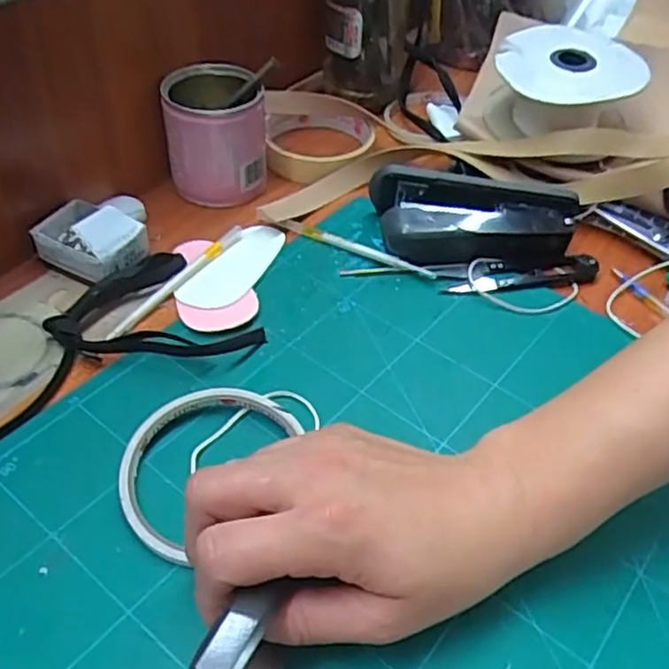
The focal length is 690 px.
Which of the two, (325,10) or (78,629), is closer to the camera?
(78,629)

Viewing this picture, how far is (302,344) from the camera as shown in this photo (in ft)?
1.247

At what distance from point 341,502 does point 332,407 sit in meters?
0.107

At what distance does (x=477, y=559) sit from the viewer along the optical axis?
0.828 feet

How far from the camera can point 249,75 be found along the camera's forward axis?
457 millimetres

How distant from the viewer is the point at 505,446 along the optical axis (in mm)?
283

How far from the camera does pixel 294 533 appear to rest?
23.8cm

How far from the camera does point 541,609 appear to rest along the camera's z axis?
28.2 cm

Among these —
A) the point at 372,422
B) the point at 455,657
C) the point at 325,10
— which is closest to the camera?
the point at 455,657

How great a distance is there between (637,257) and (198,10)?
334 mm

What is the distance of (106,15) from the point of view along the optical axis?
39.2 cm

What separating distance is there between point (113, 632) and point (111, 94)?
314 millimetres

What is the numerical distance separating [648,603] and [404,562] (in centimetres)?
11.9

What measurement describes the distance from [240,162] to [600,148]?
0.237m

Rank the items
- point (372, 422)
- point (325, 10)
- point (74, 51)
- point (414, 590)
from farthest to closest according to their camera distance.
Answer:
point (325, 10) → point (74, 51) → point (372, 422) → point (414, 590)

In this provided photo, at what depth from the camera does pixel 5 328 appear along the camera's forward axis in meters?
0.379

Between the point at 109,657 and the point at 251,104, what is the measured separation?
0.320 metres

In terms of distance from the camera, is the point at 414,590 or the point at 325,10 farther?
the point at 325,10

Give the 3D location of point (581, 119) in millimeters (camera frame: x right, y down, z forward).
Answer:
(176, -154, 492)

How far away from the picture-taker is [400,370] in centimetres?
37.1

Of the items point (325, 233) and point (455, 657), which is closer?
point (455, 657)

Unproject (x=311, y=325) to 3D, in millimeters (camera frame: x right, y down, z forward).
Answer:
(-13, -5, 391)

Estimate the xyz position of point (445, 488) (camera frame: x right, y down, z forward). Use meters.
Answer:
(0.043, 0.059, 0.265)
